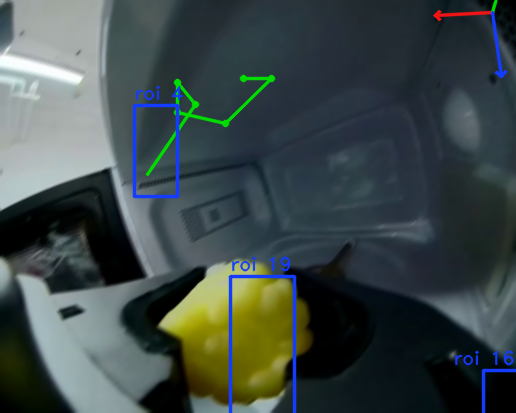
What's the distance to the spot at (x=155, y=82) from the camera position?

6.6 centimetres.

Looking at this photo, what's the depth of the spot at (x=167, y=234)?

16.2 centimetres.

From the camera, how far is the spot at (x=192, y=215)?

18.8 centimetres.

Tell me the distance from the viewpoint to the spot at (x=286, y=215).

29.9 centimetres.

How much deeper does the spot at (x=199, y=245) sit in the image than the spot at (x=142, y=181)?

4.9 centimetres.

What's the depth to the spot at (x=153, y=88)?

7.0 centimetres.

